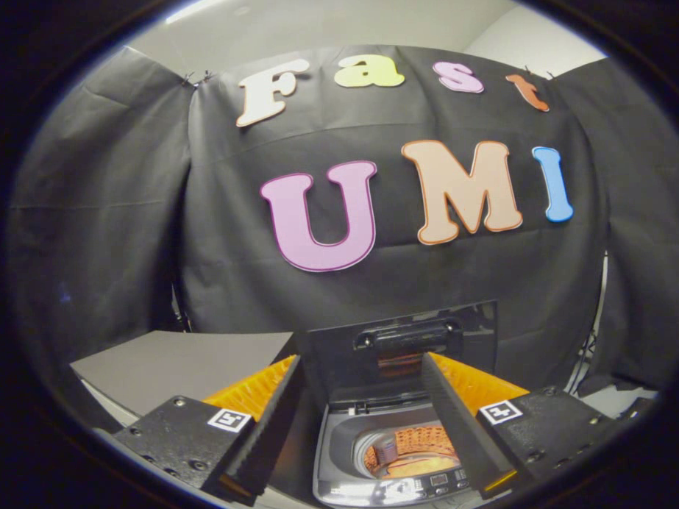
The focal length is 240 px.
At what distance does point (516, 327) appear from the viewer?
1.819 ft

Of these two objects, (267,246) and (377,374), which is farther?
(267,246)

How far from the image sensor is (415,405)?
14.59 inches

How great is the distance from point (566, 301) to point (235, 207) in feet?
3.684

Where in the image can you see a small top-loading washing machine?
[338, 457]

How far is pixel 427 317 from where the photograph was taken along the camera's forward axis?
0.374 metres

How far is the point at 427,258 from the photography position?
577mm

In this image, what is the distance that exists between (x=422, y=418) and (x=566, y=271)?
2.267ft

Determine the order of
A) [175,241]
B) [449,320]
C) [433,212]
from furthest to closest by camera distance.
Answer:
[175,241]
[433,212]
[449,320]

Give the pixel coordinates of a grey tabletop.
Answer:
(182, 365)

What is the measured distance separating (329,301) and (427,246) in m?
0.299

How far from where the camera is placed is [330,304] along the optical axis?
62.1 cm

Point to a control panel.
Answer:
[402, 488]

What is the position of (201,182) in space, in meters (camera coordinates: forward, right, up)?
(0.642, -0.442, 0.263)

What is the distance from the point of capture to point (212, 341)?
1.209 feet

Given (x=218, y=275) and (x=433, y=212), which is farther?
(x=218, y=275)

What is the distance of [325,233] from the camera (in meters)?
0.610

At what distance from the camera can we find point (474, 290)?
56.8 cm

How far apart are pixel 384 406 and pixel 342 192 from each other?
570 millimetres

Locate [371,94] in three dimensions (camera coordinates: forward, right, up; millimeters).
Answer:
(570, 79, 557)
